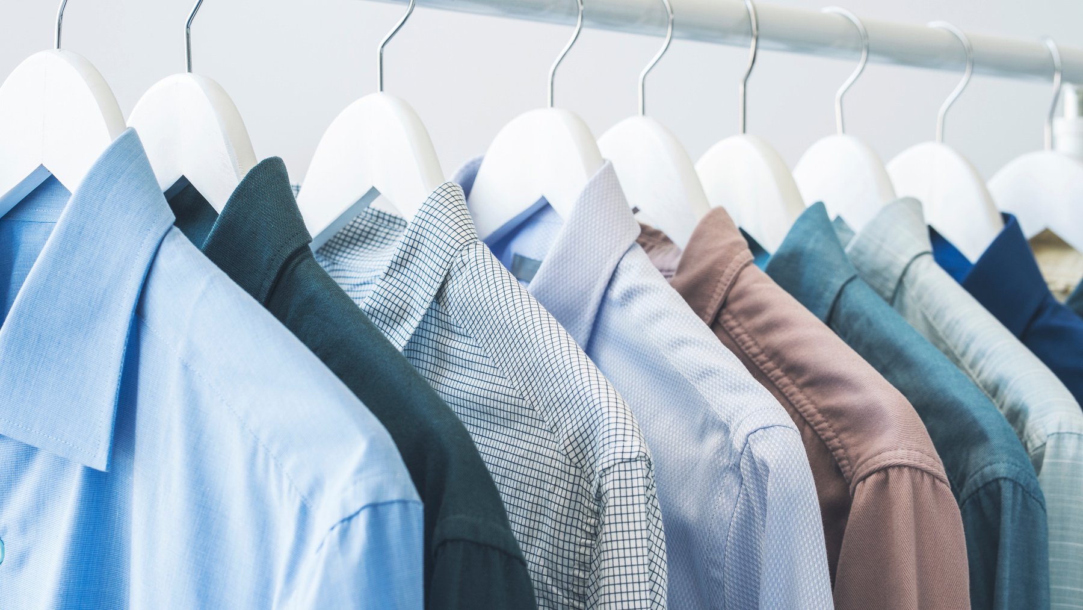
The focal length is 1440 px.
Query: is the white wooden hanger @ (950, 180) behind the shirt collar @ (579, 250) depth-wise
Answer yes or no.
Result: Yes
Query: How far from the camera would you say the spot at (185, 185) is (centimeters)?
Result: Approx. 72.1 cm
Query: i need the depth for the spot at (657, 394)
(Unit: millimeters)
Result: Approx. 679 mm
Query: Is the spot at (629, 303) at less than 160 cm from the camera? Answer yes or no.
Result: Yes
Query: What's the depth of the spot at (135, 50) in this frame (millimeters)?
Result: Approx. 1124 mm
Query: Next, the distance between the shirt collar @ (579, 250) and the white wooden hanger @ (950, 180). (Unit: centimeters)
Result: Approx. 34.0 cm
